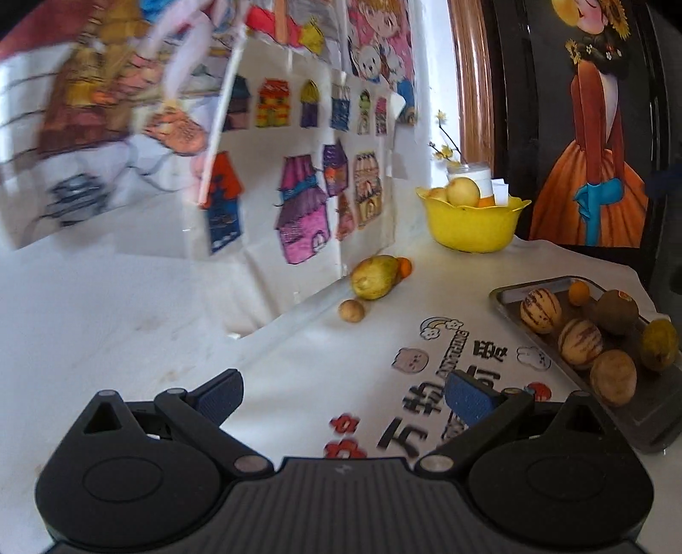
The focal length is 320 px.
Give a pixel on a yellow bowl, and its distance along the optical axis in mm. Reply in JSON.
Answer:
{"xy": [473, 227], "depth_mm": 484}

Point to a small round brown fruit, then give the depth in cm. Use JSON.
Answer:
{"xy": [352, 310], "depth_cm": 35.4}

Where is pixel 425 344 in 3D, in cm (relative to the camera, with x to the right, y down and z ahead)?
(8.5, 5.2, 31.6)

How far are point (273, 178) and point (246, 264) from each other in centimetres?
8.3

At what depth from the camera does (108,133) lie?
0.140 meters

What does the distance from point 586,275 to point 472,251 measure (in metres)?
0.222

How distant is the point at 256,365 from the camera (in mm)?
295

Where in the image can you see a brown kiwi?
(616, 312)

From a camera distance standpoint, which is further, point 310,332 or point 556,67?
point 556,67

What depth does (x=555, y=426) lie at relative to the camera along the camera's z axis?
0.066 m

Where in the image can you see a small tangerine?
(404, 266)

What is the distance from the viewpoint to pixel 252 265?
274 mm

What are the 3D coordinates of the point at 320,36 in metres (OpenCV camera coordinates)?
(-0.026, -0.293, 0.268)

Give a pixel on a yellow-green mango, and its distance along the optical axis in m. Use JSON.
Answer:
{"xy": [374, 278], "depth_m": 0.384}

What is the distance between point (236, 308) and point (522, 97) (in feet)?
2.935

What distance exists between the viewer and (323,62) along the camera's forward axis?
28.5cm

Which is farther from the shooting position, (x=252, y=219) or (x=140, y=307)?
(x=252, y=219)

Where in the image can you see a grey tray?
[651, 420]

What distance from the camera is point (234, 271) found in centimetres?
25.8

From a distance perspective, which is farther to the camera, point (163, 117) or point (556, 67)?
point (556, 67)

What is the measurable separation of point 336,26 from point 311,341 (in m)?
0.385

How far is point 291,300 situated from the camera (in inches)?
12.29

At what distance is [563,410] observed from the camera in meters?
0.074
